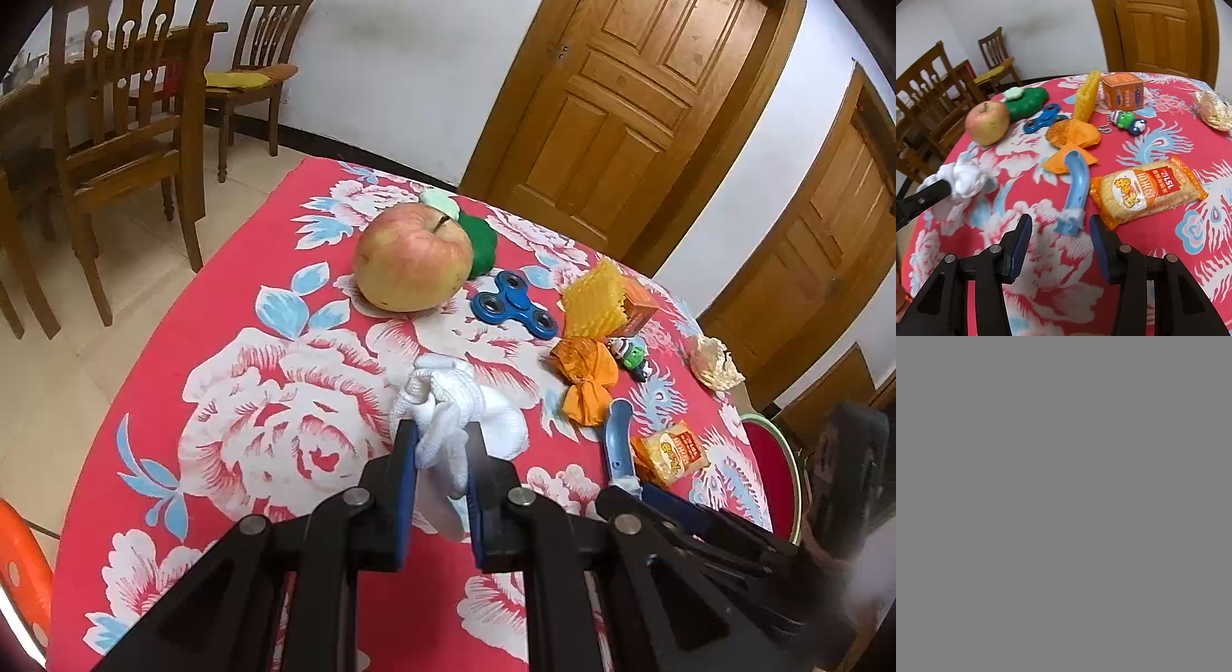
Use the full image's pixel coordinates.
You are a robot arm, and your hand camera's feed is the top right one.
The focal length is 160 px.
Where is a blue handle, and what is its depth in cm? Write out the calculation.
Position in the image: (1075, 190)
Edge pixels: (1067, 235), (1079, 153)
Size in pixels = √((1079 - 1067)² + (235 - 153)²) = 83 px
Real size ≈ 7.1 cm
Distance from the camera = focal length × real size / size in pixels = 160 × 7.1 / 83 = 13.7 cm
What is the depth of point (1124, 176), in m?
0.12
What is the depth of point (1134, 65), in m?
1.18
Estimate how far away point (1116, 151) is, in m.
0.17
